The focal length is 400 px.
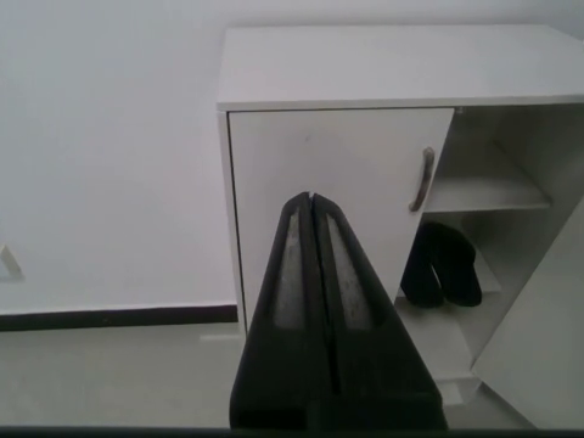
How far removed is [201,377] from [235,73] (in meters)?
0.745

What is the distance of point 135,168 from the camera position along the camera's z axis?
72.5 centimetres

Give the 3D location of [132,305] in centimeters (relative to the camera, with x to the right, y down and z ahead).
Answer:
(-40.0, 21.6, 97.7)

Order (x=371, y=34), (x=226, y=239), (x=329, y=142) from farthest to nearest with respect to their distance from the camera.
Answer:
(x=226, y=239), (x=371, y=34), (x=329, y=142)

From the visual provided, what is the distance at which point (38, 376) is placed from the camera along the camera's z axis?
91.7 cm

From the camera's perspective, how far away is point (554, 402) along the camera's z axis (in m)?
0.695

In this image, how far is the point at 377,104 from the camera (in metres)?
0.401

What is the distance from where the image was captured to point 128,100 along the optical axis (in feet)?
2.117

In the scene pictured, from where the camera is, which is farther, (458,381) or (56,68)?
(458,381)

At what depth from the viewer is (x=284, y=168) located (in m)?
0.434

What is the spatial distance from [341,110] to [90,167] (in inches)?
20.56

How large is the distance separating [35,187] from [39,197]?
0.075ft

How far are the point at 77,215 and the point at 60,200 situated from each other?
1.78 inches

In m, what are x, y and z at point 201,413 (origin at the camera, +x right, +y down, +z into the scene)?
(-0.203, 0.433, 0.877)

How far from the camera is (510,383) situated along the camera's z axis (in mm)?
759

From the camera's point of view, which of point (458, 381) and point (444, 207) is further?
point (458, 381)

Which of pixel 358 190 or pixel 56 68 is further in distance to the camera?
pixel 56 68

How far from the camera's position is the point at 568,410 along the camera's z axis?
2.232 feet

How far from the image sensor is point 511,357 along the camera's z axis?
729 millimetres

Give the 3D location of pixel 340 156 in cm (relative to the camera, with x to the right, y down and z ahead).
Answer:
(5.1, -6.8, 43.6)

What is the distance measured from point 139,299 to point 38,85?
53.8cm

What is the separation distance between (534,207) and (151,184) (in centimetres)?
64.9

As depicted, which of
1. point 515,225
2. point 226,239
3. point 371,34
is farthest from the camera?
point 226,239
